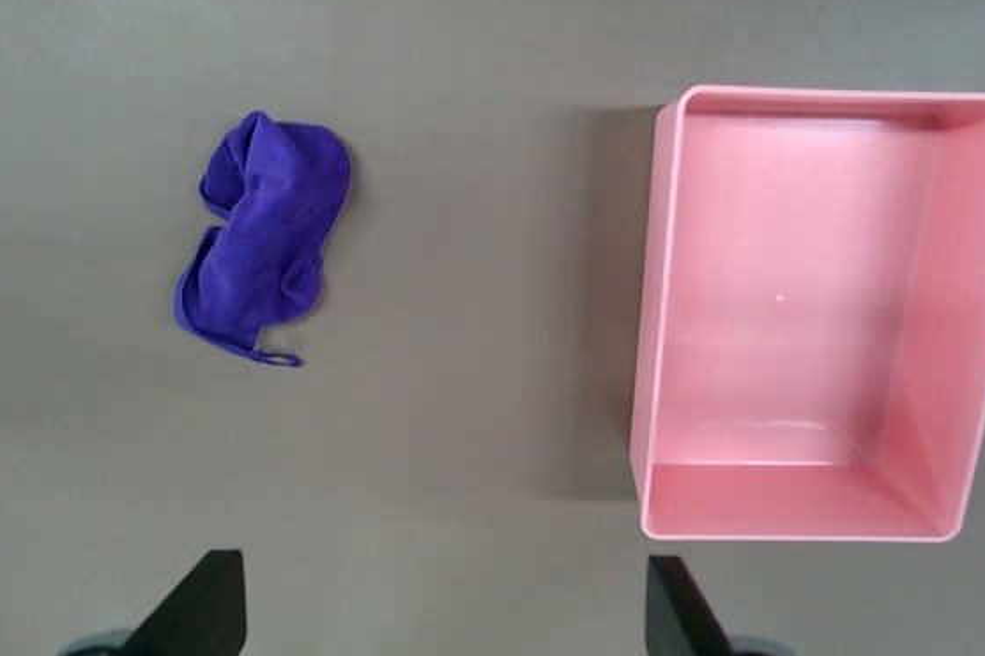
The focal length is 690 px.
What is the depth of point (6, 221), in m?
0.541
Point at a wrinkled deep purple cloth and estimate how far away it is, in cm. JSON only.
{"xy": [278, 175], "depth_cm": 47.3}
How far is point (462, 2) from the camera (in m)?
0.497
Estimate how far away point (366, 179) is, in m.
0.533
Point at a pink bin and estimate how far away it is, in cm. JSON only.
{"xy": [837, 236], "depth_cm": 54.3}
